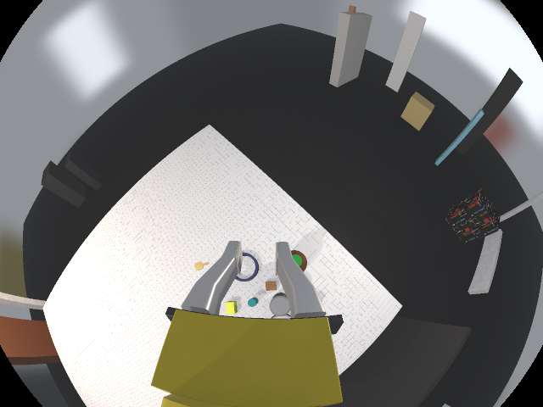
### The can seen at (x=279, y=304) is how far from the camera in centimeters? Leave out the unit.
41.3

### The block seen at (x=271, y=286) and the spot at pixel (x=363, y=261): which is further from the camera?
spot at pixel (x=363, y=261)

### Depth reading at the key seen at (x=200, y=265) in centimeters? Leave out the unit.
58.6

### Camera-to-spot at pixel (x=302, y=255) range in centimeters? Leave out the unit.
46.0

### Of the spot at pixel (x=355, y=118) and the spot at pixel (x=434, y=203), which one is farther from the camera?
spot at pixel (x=355, y=118)

